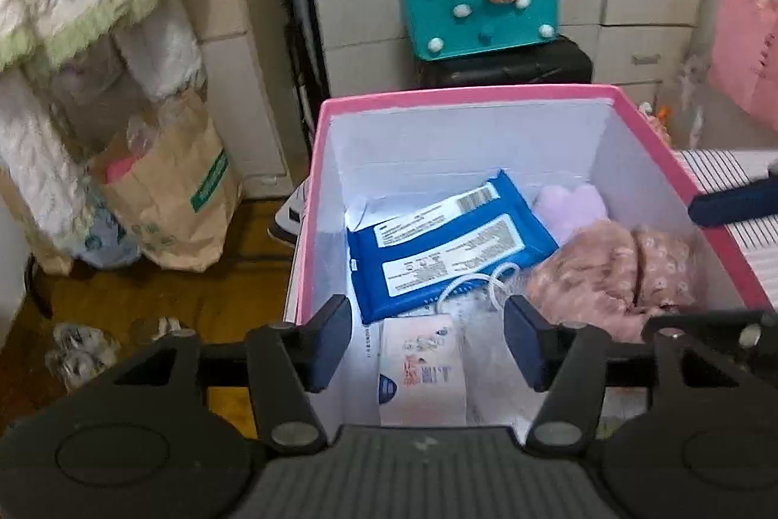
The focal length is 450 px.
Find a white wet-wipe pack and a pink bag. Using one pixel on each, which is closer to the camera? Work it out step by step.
White wet-wipe pack: pixel (422, 373), depth ~ 20.6 cm
Pink bag: pixel (766, 64), depth ~ 73.6 cm
Compare the depths: 20.6 < 73.6
Closer: white wet-wipe pack
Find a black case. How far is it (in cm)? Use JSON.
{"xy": [509, 67], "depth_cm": 80.1}
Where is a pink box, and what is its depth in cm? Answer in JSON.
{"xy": [467, 97], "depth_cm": 27.8}
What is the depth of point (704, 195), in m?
0.172
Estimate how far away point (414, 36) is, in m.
0.762
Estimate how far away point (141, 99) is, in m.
0.964
